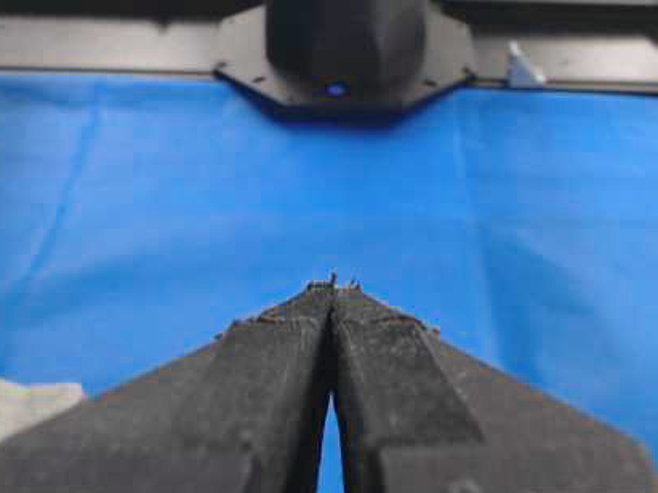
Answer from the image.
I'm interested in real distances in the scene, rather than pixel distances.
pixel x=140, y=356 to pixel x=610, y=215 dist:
30.5 centimeters
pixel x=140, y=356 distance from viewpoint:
51.7 centimeters
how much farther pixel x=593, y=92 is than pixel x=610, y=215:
13.3 centimeters
